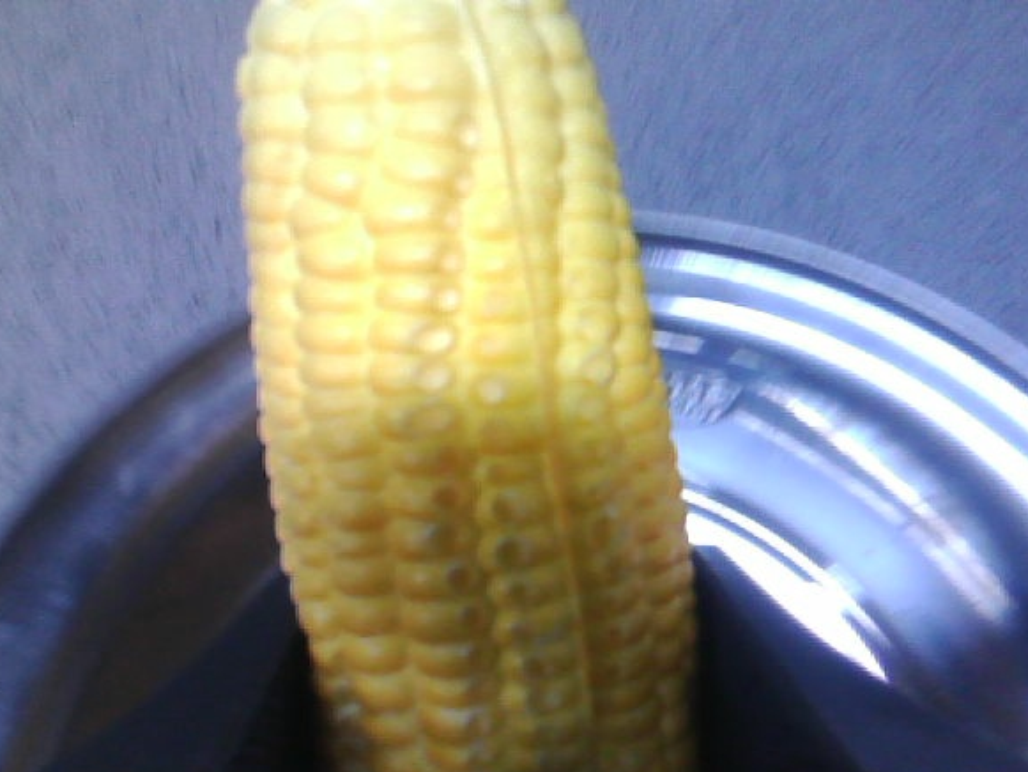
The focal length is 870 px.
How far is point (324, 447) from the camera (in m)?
0.091
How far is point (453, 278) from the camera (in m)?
0.088
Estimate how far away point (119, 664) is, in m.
0.159
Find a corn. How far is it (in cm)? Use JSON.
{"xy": [464, 399], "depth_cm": 8.8}
